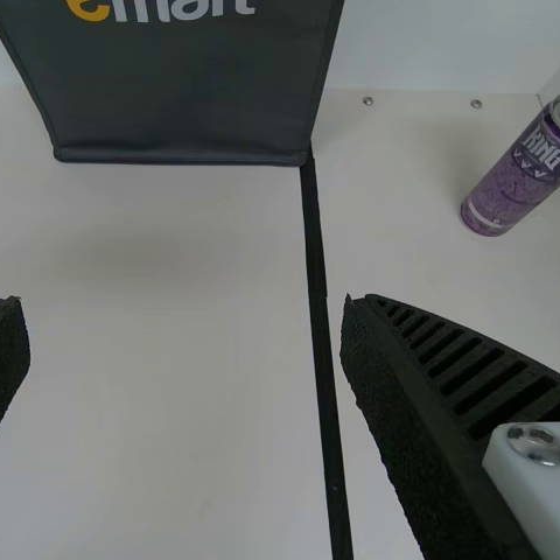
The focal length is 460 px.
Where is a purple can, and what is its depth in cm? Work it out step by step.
Pixel: (526, 167)
Edges: (511, 146), (558, 186)
Apparent size = √((558 − 511)² + (186 − 146)²) = 62 px
True size ≈ 5.4 cm
Depth = focal length × true size ÷ apparent size = 460 × 5.4 ÷ 62 = 40.1 cm
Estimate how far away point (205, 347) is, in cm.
44.5
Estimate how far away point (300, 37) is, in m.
0.40
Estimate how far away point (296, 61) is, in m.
0.42
